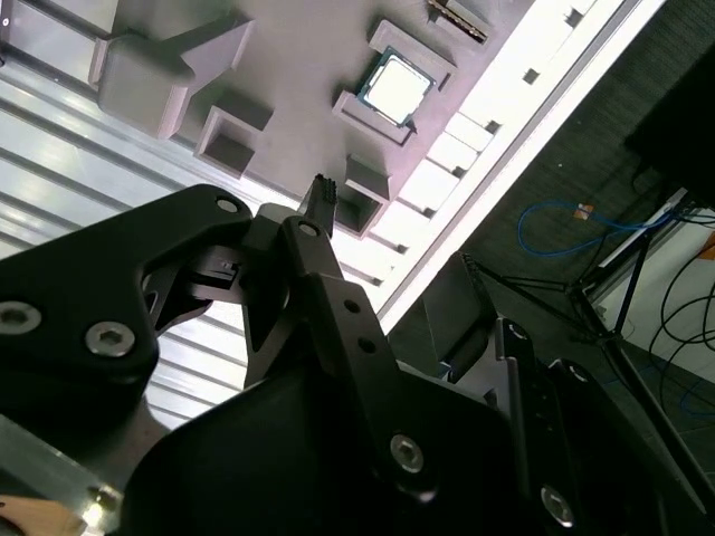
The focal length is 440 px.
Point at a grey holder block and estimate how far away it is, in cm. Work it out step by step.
Location: (221, 125)
Endpoints: (215, 164), (248, 99)
Size in the image = sqrt((248 - 215)^2 + (164 - 99)^2) = 73 px
True size ≈ 5.1 cm
Depth = focal length * true size / size in the image = 440 * 5.1 / 73 = 30.7 cm
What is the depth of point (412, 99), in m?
0.286
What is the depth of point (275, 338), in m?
0.100
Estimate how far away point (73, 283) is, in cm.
7.0
